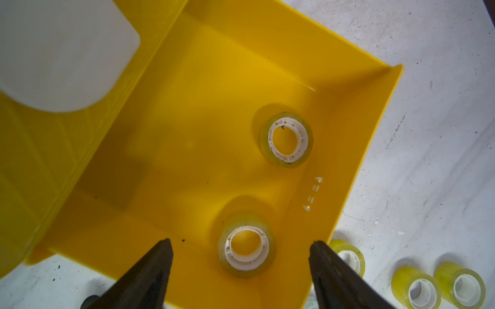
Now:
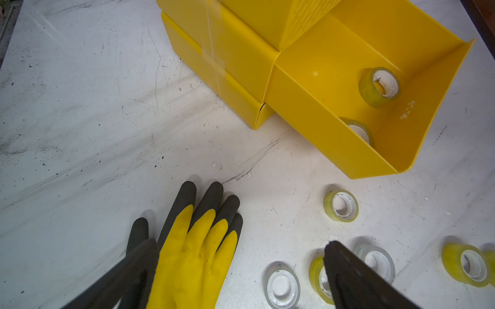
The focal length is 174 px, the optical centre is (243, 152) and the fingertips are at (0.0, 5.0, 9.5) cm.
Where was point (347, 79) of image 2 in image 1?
[240, 132]
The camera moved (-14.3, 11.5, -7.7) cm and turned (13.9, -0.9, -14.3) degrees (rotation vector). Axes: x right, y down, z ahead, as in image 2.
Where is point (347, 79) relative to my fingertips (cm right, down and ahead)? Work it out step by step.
Match in image 1: (240, 132)
Lens distortion: small
Without the rotation = (240, 132) rotated by (-13.9, 0.9, 14.3) degrees = (242, 174)
Shift in x = 242 - 347 = -105 px
Pixels from centre = 242 - 243 = -1 px
Depth = (focal length * move right - pixels from centre * move ahead) / shift = (174 * (-14.3) - (-1) * (-7.7)) / (-105) = (-2488.2 - 7.7) / (-105) = -2495.9 / (-105) = 23.8 cm
Right of the camera: about 14.3 cm
Down from the camera: about -9.3 cm
Offset = (right, down, depth) - fingertips = (14.3, -9.3, 23.8) - (0.0, 5.0, 9.5) = (14.3, -14.3, 14.3) cm
Between the fingers? no
